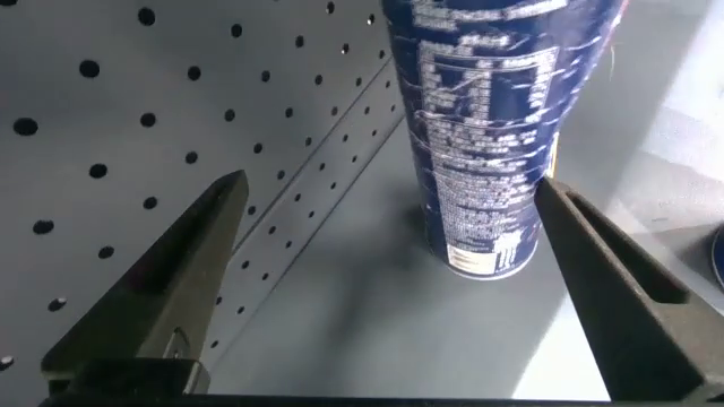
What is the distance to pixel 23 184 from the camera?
11.3cm

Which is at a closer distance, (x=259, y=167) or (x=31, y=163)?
(x=31, y=163)

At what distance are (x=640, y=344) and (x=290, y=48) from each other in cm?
16.9

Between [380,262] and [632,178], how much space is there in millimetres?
167

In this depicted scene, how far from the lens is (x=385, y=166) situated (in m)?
0.27

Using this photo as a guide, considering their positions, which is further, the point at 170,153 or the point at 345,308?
the point at 345,308

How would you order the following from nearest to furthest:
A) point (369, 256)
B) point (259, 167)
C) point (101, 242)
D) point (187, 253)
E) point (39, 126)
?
point (187, 253), point (39, 126), point (101, 242), point (259, 167), point (369, 256)

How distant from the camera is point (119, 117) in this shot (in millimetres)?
127

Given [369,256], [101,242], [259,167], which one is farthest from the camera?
[369,256]

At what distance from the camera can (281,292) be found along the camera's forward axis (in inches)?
9.47

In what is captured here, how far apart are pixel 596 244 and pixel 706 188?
0.19 m

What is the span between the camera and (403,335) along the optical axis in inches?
8.31

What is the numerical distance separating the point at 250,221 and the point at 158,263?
11.7cm

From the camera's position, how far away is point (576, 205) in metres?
0.11

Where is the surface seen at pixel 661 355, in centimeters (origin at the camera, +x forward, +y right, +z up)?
(7.3, 6.0, -2.9)

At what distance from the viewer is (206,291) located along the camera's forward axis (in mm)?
96

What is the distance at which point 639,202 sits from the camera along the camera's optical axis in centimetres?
22.1

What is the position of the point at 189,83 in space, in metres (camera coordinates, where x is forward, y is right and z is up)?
(0.141, -0.066, 0.048)

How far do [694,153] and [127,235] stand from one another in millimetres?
317

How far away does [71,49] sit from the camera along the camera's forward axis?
0.354ft

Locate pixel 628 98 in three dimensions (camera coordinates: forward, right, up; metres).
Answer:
(0.259, 0.189, 0.078)

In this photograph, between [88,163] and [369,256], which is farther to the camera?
[369,256]

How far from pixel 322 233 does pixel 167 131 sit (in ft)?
0.43
